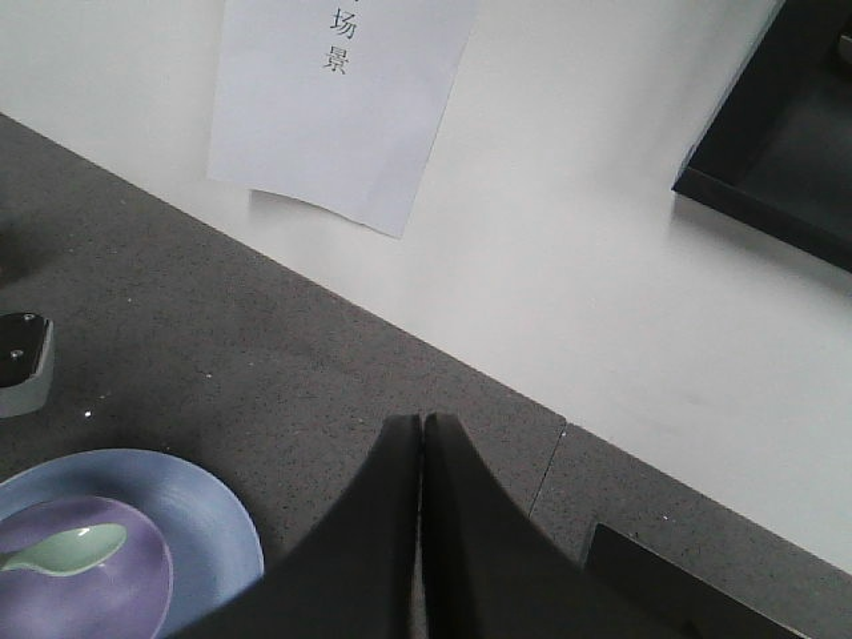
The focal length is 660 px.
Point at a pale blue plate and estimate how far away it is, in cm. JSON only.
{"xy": [205, 525], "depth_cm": 51.5}
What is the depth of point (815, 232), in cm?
45.3
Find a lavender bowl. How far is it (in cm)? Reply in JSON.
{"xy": [120, 598], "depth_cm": 47.0}
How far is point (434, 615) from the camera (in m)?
0.085
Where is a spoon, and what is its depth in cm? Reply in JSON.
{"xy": [67, 553], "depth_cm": 42.8}
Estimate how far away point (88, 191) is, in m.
0.814
